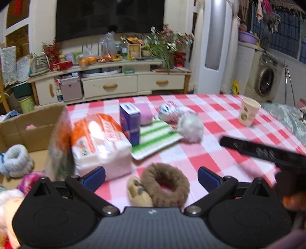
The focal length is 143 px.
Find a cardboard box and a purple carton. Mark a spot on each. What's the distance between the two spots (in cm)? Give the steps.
Cardboard box: pixel (32, 122), depth ≈ 22.2 cm
Purple carton: pixel (129, 122), depth ≈ 23.8 cm
Gap in the image plane ≈ 21.3 cm
Depth gap = 23.8 − 22.2 = 1.6 cm
Straight-line distance = √(gap in the image plane² + depth gap²) = √(21.3² + 1.6²) = 21.4 cm
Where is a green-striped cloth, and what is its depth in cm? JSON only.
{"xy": [155, 139], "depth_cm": 29.3}
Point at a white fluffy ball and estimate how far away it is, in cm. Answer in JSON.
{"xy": [190, 127], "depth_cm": 29.6}
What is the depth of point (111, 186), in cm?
21.9
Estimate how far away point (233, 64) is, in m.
1.261
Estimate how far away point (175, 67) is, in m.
1.467
